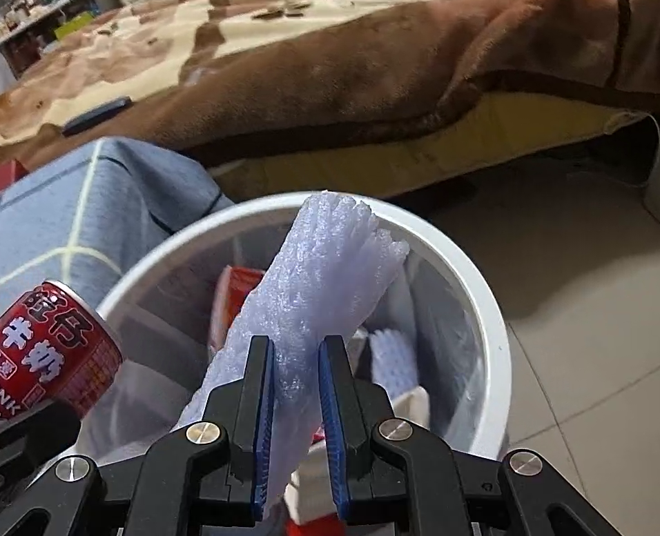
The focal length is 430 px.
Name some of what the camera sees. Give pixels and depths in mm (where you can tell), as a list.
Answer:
- smooth white plastic bin (466, 312): 202 mm
- white foam net (300, 285)

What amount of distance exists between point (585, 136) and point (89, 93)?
39.46 inches

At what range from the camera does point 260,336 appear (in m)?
0.112

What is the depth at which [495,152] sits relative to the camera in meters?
0.635

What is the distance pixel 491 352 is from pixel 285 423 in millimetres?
101

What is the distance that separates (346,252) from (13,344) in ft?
0.372

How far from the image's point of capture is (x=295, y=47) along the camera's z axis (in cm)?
56.0

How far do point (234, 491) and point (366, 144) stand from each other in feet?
1.866

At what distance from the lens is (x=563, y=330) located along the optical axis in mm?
681

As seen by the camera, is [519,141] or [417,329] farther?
[519,141]

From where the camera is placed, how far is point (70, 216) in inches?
13.03

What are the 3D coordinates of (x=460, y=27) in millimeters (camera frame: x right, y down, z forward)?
(206, -356, 547)

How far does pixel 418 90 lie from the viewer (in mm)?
555

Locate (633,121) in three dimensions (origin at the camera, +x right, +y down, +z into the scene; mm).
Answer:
(589, -266, 626)

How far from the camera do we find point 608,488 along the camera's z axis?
48.1 centimetres

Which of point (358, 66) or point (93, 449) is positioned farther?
point (358, 66)

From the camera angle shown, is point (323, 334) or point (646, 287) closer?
point (323, 334)

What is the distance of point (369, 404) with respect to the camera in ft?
0.296
